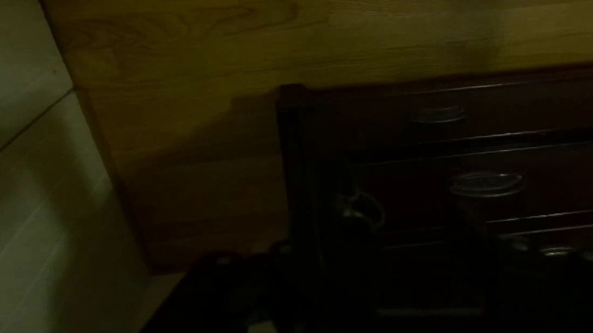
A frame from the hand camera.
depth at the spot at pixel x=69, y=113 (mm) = 811
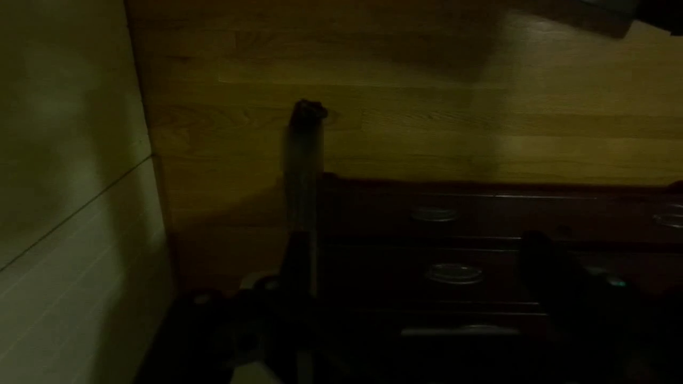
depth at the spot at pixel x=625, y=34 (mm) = 906
